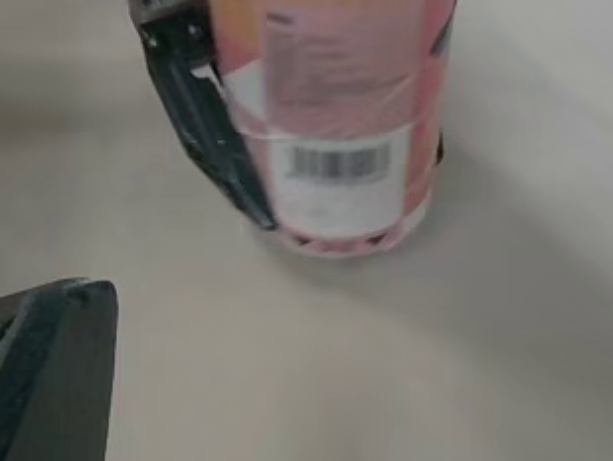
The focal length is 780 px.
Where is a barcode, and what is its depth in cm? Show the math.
Pixel: (362, 167)
Edge pixels: (291, 167), (390, 162)
Span in pixels = sqrt((390 - 291)^2 + (167 - 162)^2) = 99 px
Physical span ≈ 2.7 cm
Distance = focal length * physical span / span in pixels = 780 * 2.7 / 99 = 21.3 cm
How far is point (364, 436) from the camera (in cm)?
19.6
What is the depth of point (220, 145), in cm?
23.9
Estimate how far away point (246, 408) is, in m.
0.20
